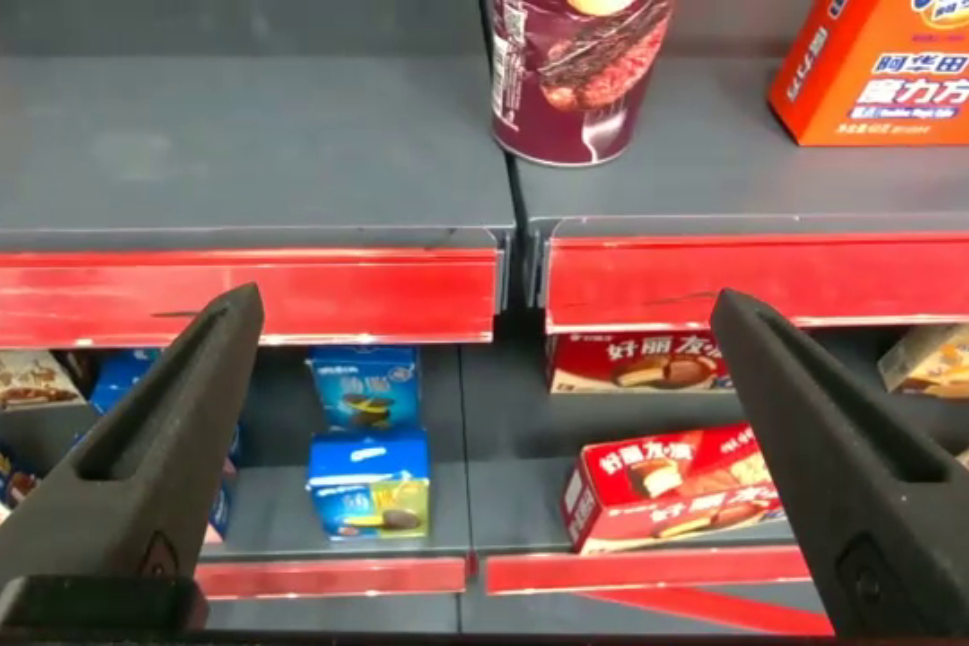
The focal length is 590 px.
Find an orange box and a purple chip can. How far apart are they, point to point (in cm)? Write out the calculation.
Orange box: pixel (908, 72), depth: about 24.1 cm
Purple chip can: pixel (576, 72), depth: about 22.7 cm
Difference across the image: about 14.2 cm
Depth difference = 24.1 - 22.7 = 1.4 cm
Straight-line distance = sqrt(difference across the image^2 + depth difference^2) = sqrt(14.2^2 + 1.4^2) = 14.3 cm
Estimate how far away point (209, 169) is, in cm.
25.8
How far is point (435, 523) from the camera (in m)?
0.575
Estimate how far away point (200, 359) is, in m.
0.097
